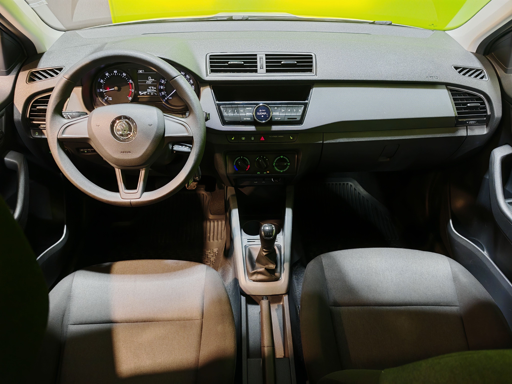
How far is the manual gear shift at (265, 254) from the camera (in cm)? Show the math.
Edges: (264, 224), (265, 281)
Real span ≈ 15.1 cm
Apparent span = √((265 - 264)² + (281 - 224)²) = 57 px
Focal length ≈ 400 px
Depth = focal length · real span / apparent span = 400 · 15.1 / 57 = 106.0 cm
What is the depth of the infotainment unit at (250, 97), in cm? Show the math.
Edges: (216, 104), (307, 104)
Real span ≈ 24.4 cm
Apparent span = 307 - 216 = 91 px
Depth = focal length · real span / apparent span = 400 · 24.4 / 91 = 107.3 cm
